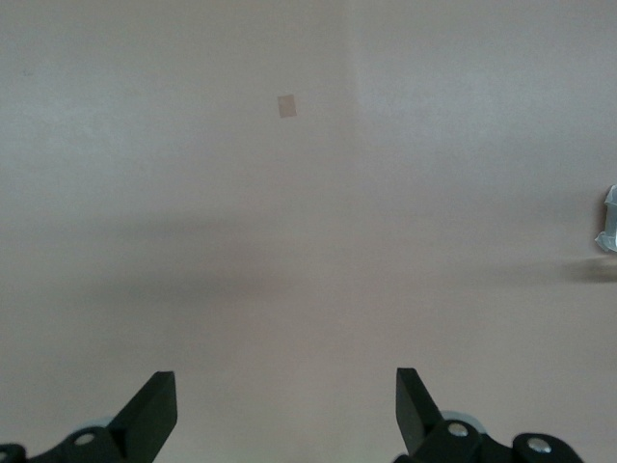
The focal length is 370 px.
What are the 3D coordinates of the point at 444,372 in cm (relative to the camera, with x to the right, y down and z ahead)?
(22.2, 22.8, 61.8)

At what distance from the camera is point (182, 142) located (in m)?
0.547

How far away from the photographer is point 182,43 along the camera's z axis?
0.521 meters

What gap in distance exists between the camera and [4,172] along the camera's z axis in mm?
556

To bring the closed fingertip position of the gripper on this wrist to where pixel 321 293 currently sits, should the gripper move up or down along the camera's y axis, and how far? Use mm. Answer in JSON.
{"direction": "down", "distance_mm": 29}

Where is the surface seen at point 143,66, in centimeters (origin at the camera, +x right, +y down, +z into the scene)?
(-23.9, -24.1, 52.7)

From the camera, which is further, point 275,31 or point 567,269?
point 567,269

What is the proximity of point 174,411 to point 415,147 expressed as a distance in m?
0.489

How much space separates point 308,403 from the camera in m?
0.631

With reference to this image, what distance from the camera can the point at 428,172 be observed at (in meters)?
0.554

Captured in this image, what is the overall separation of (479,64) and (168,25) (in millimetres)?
440

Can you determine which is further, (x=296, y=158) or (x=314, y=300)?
(x=314, y=300)

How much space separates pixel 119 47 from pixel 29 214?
287 millimetres

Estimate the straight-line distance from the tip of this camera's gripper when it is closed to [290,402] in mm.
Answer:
516

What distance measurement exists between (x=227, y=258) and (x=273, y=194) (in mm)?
124

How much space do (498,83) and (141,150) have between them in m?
0.528

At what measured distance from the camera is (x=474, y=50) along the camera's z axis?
52.0 centimetres

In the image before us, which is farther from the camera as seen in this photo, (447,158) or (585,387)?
(585,387)

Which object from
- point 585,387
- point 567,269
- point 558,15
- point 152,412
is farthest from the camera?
point 585,387

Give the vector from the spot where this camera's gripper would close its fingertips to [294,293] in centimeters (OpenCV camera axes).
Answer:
(-1.7, 2.9, 42.8)

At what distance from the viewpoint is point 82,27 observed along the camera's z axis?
1.696ft

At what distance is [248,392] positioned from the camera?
2.057ft

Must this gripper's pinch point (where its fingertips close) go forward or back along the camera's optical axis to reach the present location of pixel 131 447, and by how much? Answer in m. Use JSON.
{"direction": "back", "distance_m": 0.048}

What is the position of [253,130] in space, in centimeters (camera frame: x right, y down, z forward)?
(-8.5, -15.3, 54.3)

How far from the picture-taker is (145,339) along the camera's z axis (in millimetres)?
608

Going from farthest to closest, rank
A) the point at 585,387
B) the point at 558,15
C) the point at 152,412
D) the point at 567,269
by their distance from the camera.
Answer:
1. the point at 585,387
2. the point at 567,269
3. the point at 558,15
4. the point at 152,412

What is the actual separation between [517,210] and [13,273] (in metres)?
0.791
